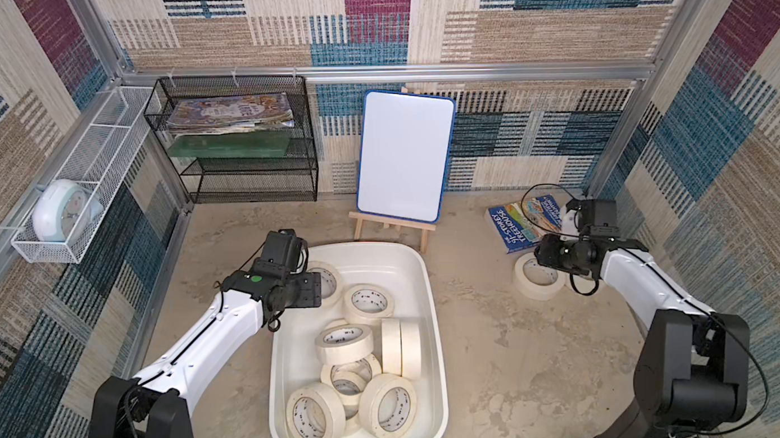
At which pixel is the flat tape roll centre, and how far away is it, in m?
(345, 343), 0.815 m
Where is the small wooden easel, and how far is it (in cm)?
(425, 227), 105.4 cm
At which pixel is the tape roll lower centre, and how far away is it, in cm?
(351, 378), 85.5 cm
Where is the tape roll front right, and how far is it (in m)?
(387, 404), 0.848 m
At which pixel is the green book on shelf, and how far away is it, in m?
(197, 143), 1.012 m
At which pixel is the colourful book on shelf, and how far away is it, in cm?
(196, 114), 85.7 cm
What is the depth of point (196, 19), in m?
0.88
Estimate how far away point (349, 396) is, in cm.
79.8
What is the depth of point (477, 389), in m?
0.88
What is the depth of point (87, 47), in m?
0.88
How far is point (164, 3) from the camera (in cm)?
85.3
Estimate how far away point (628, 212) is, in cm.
111.4
